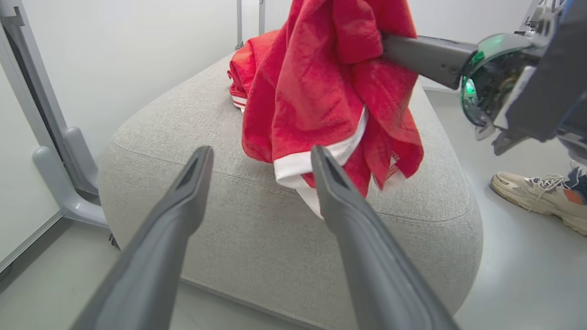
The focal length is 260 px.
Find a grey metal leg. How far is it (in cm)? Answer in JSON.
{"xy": [54, 165], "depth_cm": 54.1}
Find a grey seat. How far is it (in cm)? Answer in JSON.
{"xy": [249, 207], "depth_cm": 30.8}
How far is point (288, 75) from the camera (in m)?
0.165
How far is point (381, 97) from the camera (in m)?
0.182
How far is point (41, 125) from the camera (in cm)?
51.3
